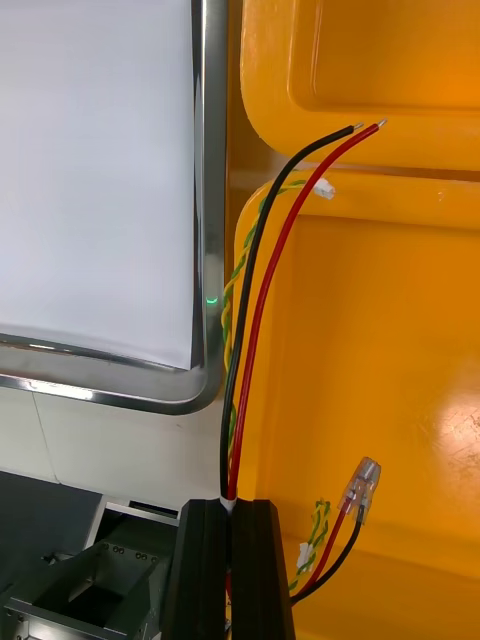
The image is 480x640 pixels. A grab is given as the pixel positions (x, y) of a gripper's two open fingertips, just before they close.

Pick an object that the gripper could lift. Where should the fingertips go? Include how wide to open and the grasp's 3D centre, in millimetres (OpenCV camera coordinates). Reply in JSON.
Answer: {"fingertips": [[294, 118], [348, 184]], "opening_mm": 27, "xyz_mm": [29, -54, 126]}

